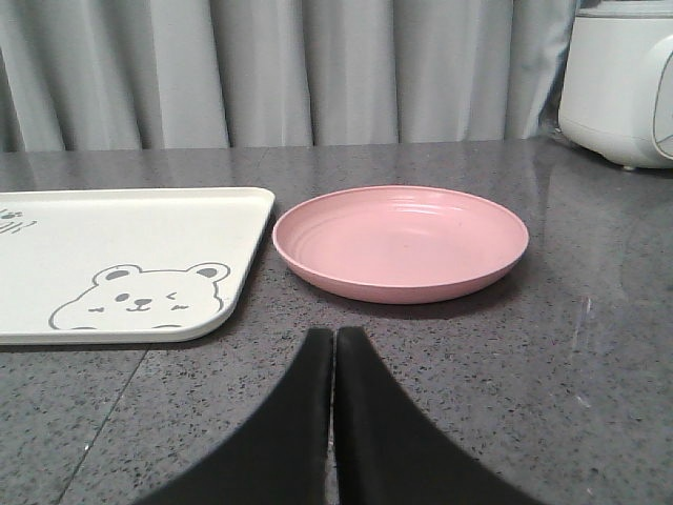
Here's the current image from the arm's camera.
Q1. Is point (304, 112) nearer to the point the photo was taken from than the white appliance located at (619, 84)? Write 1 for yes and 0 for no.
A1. 0

